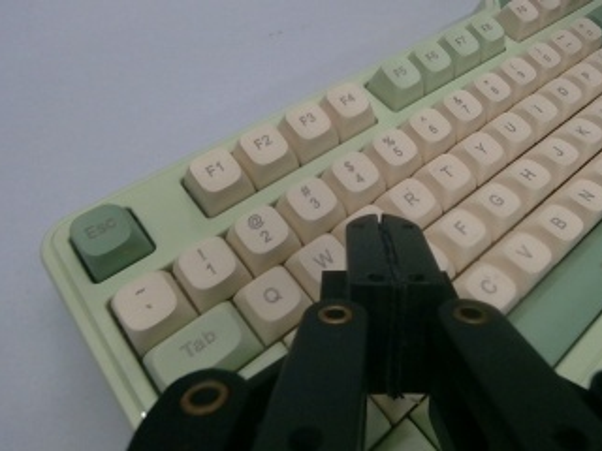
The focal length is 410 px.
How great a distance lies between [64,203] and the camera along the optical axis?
18.0 cm

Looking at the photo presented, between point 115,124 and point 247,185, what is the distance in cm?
10.4

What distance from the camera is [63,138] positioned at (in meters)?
0.202

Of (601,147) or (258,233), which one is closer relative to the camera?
(258,233)

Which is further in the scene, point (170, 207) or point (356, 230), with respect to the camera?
point (170, 207)

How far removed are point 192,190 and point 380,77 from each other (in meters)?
0.088

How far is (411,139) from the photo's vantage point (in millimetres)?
152

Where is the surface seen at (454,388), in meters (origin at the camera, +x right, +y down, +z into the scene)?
(0.024, 0.025, 0.062)

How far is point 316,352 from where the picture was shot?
0.061m

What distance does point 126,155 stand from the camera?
194 mm

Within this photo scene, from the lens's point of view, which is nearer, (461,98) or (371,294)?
(371,294)

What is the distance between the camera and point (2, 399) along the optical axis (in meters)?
0.136

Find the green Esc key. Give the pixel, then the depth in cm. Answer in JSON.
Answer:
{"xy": [110, 241], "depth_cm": 12.3}

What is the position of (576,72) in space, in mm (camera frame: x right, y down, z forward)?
(125, -70, 173)

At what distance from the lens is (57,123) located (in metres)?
0.208

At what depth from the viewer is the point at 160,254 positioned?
130 millimetres

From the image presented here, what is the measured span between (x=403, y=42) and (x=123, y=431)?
0.237m

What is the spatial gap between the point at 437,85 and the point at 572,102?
0.058 m
